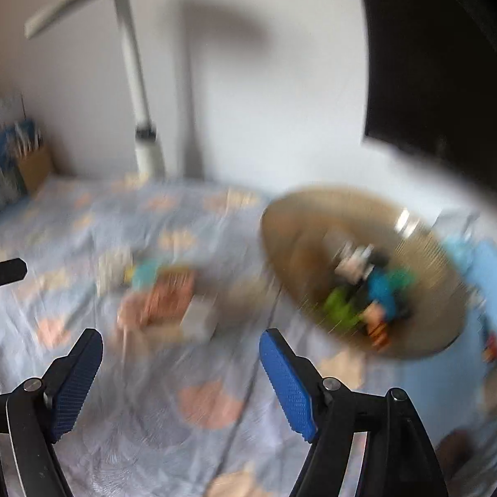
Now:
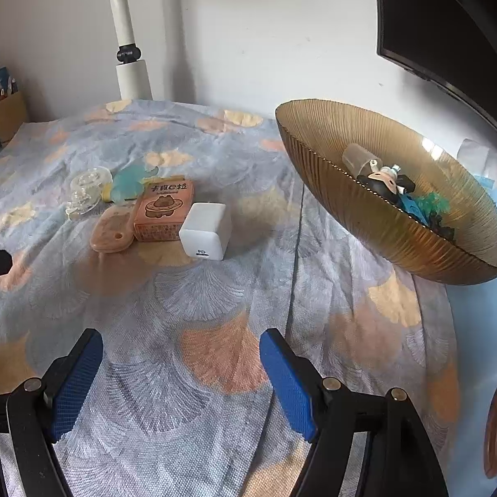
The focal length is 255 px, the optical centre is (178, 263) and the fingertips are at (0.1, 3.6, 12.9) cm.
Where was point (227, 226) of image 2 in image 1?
[216, 315]
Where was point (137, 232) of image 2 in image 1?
[151, 316]
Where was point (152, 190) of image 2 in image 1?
[163, 280]
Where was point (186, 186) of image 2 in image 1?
[189, 279]
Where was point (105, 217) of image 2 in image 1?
[129, 300]
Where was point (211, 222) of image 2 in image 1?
[204, 313]
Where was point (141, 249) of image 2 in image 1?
[154, 331]
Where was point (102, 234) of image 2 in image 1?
[126, 314]
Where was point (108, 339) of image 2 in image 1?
[130, 389]
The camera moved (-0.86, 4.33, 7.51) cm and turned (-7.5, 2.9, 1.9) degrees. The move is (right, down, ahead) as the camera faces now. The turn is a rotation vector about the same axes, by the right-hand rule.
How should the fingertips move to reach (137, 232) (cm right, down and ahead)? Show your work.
Match in image 1: (151, 316)
Lens distortion: small
With the camera's turn undone = (151, 316) rotated by (7.5, -2.9, -1.9) degrees = (140, 283)
Parallax in y = 283 − 232 = 51 px
Pixels from centre = 283 − 263 = 20 px
Depth = (focal length × move down − pixels from centre × move ahead) ÷ parallax = (255 × 4.33 − 20 × 7.51) ÷ 51 = (1104.15 − 150.2) ÷ 51 = 953.95 ÷ 51 = 18.7 cm
Right of the camera = (x − centre x) × depth ÷ focal length = (137 − 178) × 18.7 ÷ 255 = -3.0 cm
Down from the camera = (y − centre y) × depth ÷ focal length = (232 − 263) × 18.7 ÷ 255 = -2.3 cm
Offset = (right, down, depth) − fingertips = (-3.0, -2.3, 18.7) − (0.1, 3.6, 12.9) = (-3.1, -5.9, 5.8) cm
Between the fingers? no
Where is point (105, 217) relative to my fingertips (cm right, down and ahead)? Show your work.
Match in image 1: (129, 300)
Lens distortion: small
With the camera's turn undone = (129, 300) rotated by (7.5, -2.9, -1.9) degrees = (117, 268)
Parallax in y = 268 − 217 = 51 px
Pixels from centre = 268 − 263 = 5 px
Depth = (focal length × move down − pixels from centre × move ahead) ÷ parallax = (255 × 4.33 − 5 × 7.51) ÷ 51 = (1104.15 − 37.55) ÷ 51 = 1066.6 ÷ 51 = 20.9 cm
Right of the camera ≈ -6.2 cm
Down from the camera ≈ -3.9 cm
Offset = (right, down, depth) − fingertips = (-6.2, -3.9, 20.9) − (0.1, 3.6, 12.9) = (-6.3, -7.5, 8.0) cm
Between the fingers? no
